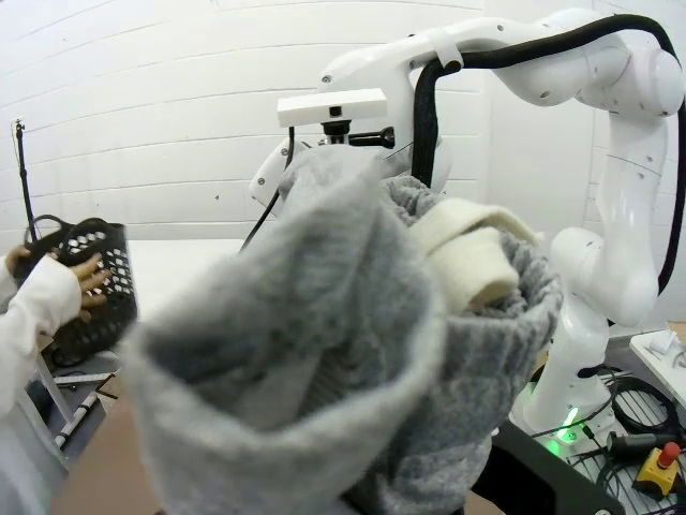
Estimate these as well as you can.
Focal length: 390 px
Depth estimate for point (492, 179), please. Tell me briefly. 1.50 m.
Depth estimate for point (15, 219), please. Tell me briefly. 1.62 m.
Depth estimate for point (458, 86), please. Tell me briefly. 1.41 m.
